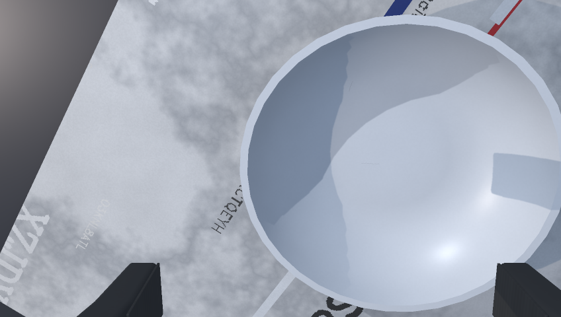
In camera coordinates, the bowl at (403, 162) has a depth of 21.1 centimeters.
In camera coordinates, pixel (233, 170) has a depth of 22.8 centimeters.
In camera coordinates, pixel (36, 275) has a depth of 26.7 centimeters.
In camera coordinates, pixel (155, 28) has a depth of 21.0 centimeters.
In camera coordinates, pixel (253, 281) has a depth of 24.8 centimeters.
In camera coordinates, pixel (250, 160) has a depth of 19.5 centimeters.
